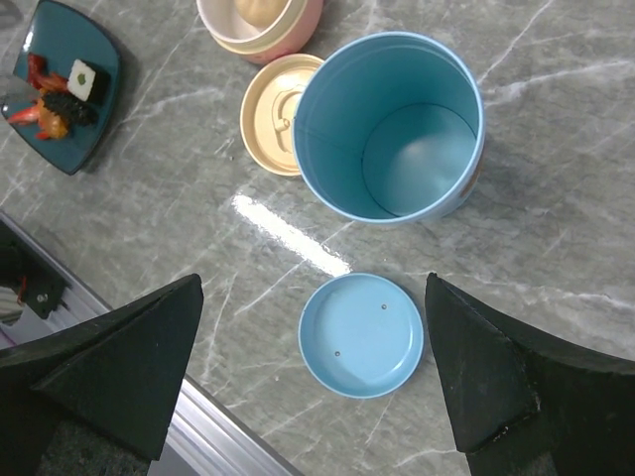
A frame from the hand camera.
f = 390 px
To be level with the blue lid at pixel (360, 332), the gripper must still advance 8.7 cm.
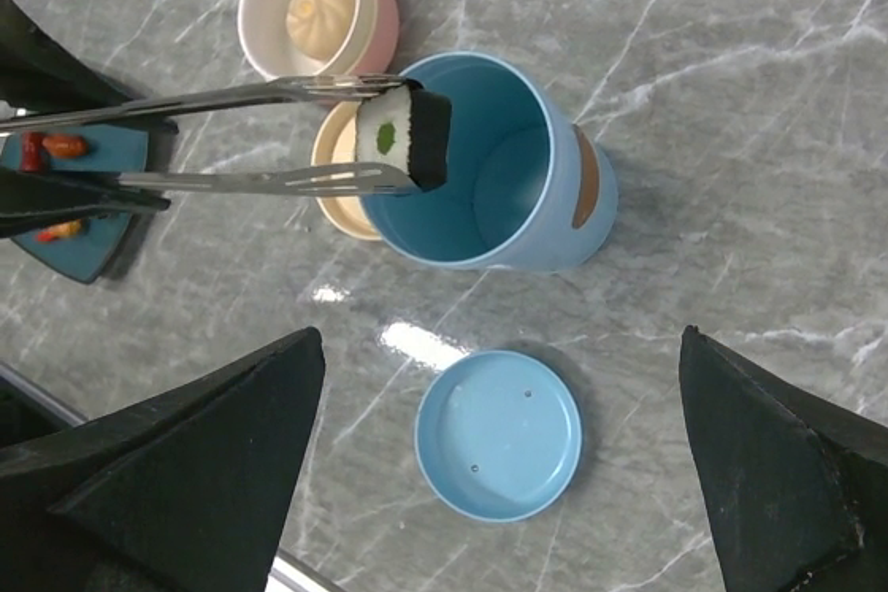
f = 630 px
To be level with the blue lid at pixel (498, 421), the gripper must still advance 11.6 cm.
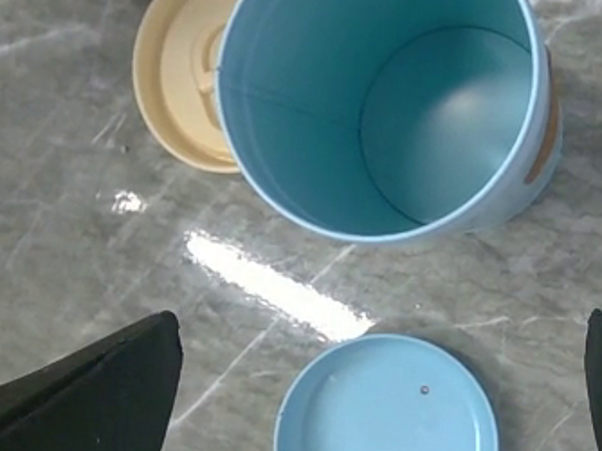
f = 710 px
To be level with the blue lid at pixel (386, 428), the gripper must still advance 8.4 cm.
